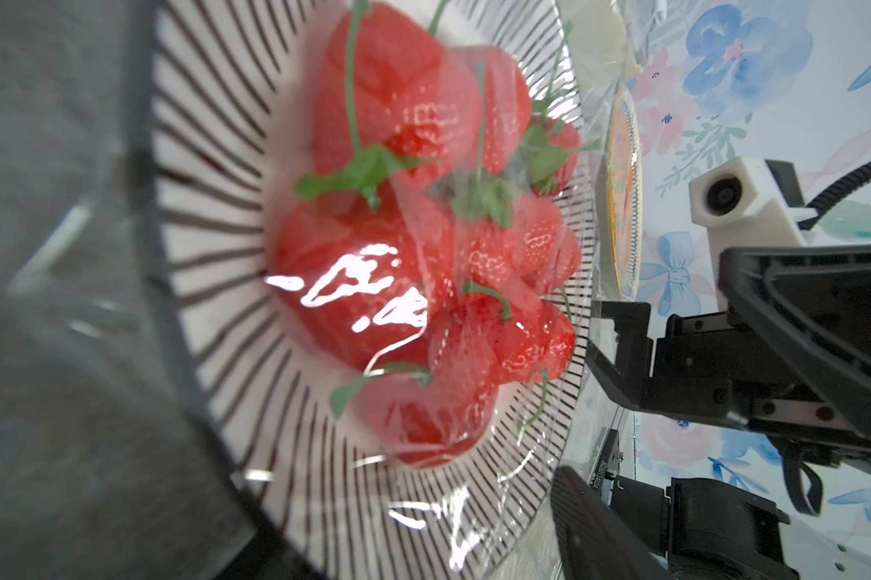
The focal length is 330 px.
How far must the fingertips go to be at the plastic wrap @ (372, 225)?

71 mm

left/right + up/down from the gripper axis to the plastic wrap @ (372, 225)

16 mm left; 69 mm up

